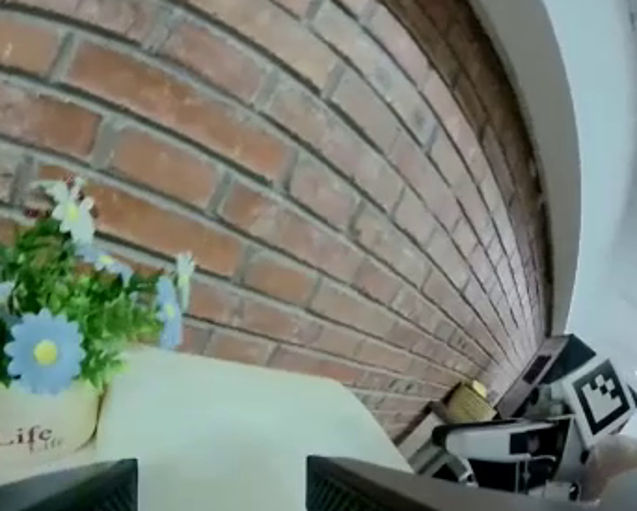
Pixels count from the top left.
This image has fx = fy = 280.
shallower of the pale folder at pixel (220, 431) and the surface at (479, 200) - The pale folder at pixel (220, 431).
the surface at (464, 360) observed depth - 94.1 cm.
the surface at (216, 82) depth (from camera) - 25.1 cm.
the surface at (116, 198) z-depth - 22.3 cm.
sensor-to-surface at (326, 439) distance - 24.3 cm.
the surface at (352, 99) depth estimate - 34.6 cm.
